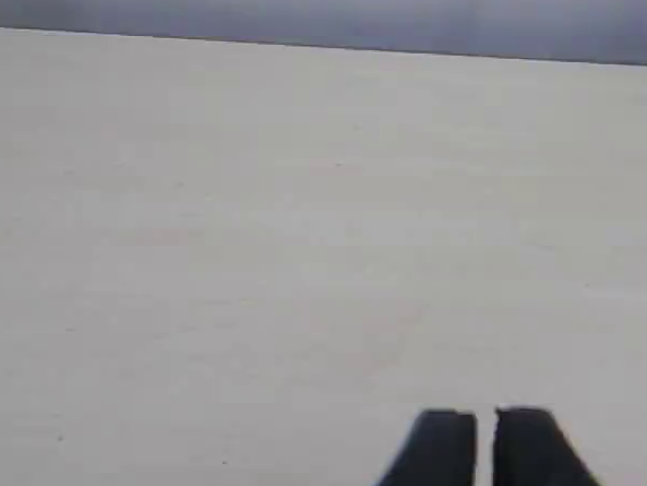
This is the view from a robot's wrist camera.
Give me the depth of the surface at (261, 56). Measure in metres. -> Depth: 0.659m.
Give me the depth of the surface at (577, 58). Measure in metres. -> Depth: 0.694m.
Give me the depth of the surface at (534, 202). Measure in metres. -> Depth: 0.503m.
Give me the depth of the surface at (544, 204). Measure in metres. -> Depth: 0.502m.
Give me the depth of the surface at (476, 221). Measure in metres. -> Depth: 0.488m.
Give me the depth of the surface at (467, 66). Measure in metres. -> Depth: 0.655m.
